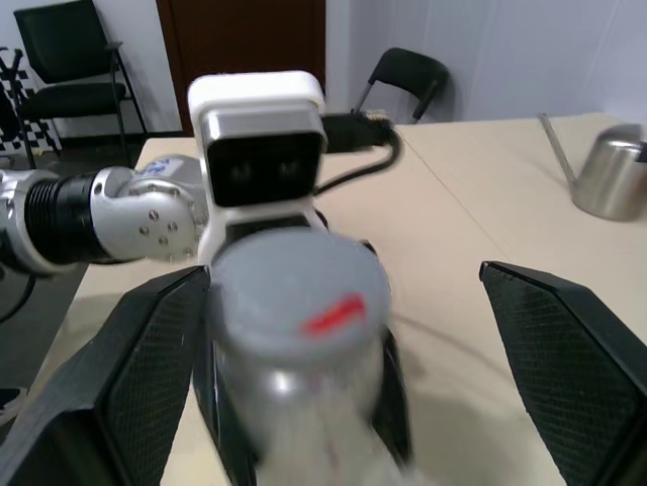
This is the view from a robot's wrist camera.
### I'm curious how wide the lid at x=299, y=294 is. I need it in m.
0.045

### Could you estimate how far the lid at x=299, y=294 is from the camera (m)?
0.095

